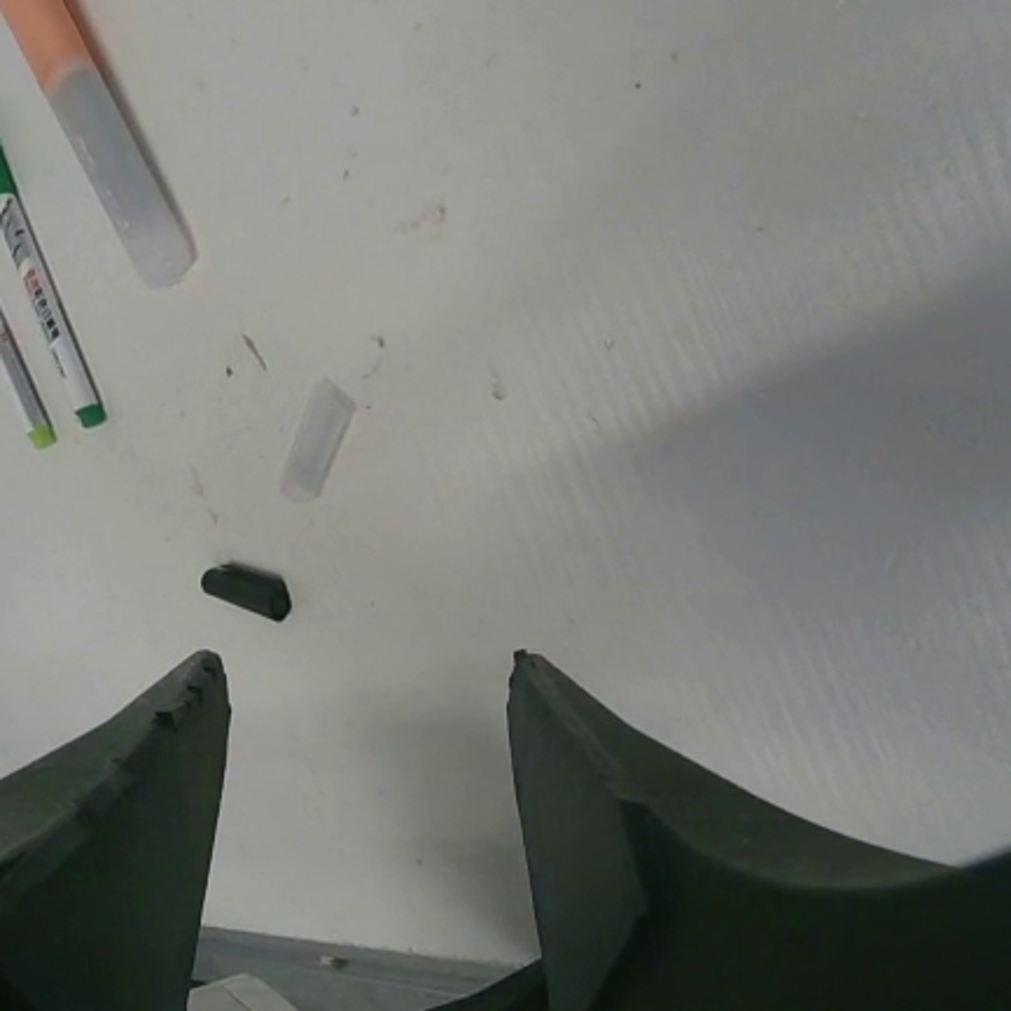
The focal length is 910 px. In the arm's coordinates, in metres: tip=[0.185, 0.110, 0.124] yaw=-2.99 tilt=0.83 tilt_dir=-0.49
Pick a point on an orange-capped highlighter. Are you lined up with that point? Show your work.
Orange-capped highlighter: at (50, 36)
Spot straight below the gripper: (662, 498)
Gap right in the image: about -0.224 m
Gap up in the image: about 0.114 m
Image right, in the arm's axes = (cos(yaw), sin(yaw)) = (cos(-2.99), sin(-2.99)) = (-0.989, -0.151)
Image up, in the arm's axes = (-sin(yaw), cos(yaw)) = (0.151, -0.989)
Move = gap right * image right + gap up * image up = -0.224 * (-0.989, -0.151) + 0.114 * (0.151, -0.989) = (0.239, -0.079) m
Target = tip + move = (0.185, 0.110) + (0.239, -0.079) = (0.424, 0.031) m
Length of the move = sqrt(0.239^2 + (-0.079)^2) = 0.252 m
Lined up (within 0.02 m)? 0.252 >= 0.02, so no
